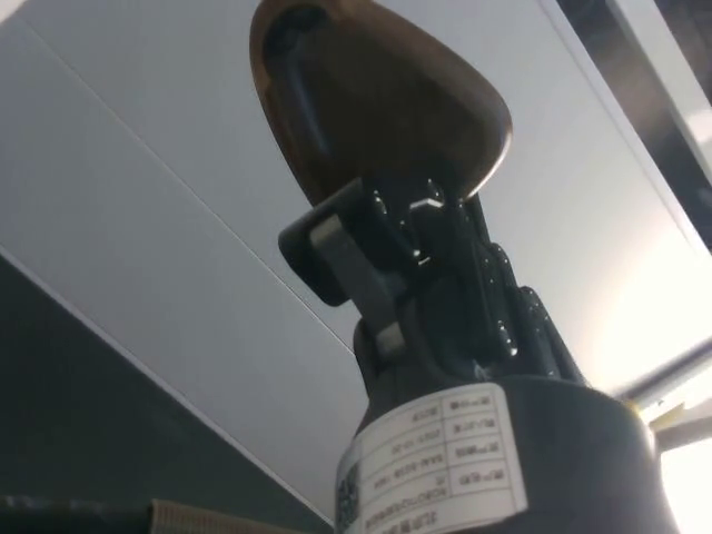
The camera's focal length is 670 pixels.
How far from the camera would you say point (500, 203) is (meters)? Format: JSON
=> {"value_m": 1.205}
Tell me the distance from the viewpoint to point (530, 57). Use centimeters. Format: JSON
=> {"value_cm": 105.8}
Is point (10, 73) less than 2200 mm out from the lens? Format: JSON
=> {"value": true}
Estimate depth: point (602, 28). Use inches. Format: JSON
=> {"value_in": 49.5}
